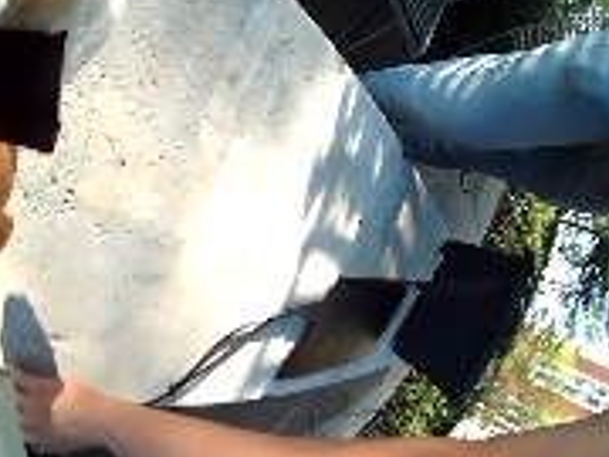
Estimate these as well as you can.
Please report the distance between the lens and pixel 329,255. Say it as you would aloud.
Answer:
forty-two centimetres
distance from pixel 130,167 to pixel 123,147? Say it as you would aloud.
Answer:
two centimetres
In this image, which is closer: pixel 400,374 or pixel 123,147?
Answer:
pixel 123,147
Estimate the camera's range to pixel 367,96. Say it as you would aloud.
Answer:
thirty-six centimetres
Judging from the image, how far is pixel 434,211 from pixel 400,374? Say it as you would aloud.
Answer:
three hundred forty-seven centimetres
I'm checking: pixel 434,211 further than 40 centimetres from the camera? (yes/no)
Answer:
yes
Who is nearer to the camera, pixel 130,167 or pixel 194,204?
Answer:
pixel 130,167
